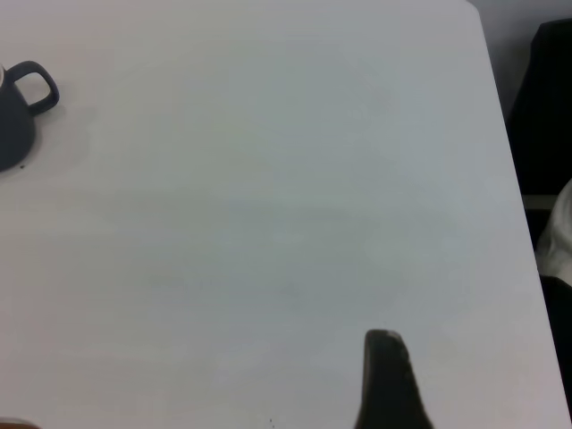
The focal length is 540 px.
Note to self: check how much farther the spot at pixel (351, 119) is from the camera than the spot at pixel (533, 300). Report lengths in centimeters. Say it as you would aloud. Ten centimetres
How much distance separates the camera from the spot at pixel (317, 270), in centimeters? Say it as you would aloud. Fifty-one centimetres
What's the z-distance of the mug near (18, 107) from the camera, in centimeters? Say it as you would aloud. Fifty-one centimetres
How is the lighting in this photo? The light is soft and fairly even across the table, while the area beyond its right edge is dark.
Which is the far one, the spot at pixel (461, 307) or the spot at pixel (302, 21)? The spot at pixel (302, 21)
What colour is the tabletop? Pale grey or white
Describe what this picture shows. A mostly empty pale table seen from above, with part of a dark mug at the left edge, a black gripper finger at the bottom, and dark and white objects beyond the table on the right.
